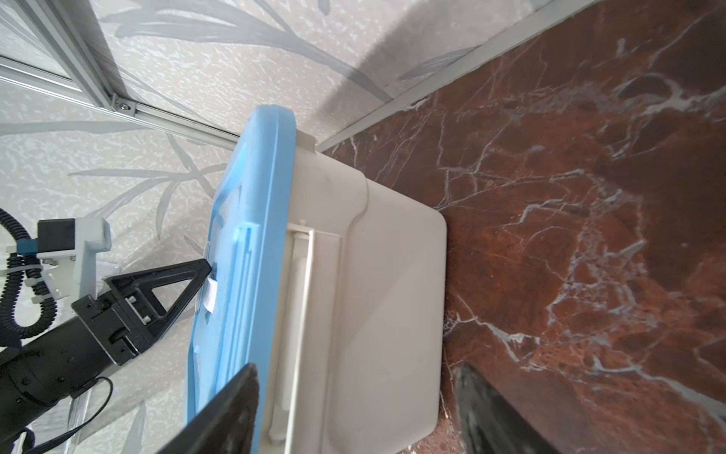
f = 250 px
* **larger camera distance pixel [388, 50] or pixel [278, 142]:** pixel [388, 50]
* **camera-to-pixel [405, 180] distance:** 30.4 centimetres
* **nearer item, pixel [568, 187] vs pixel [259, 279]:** pixel [259, 279]
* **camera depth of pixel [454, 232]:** 23.6 centimetres
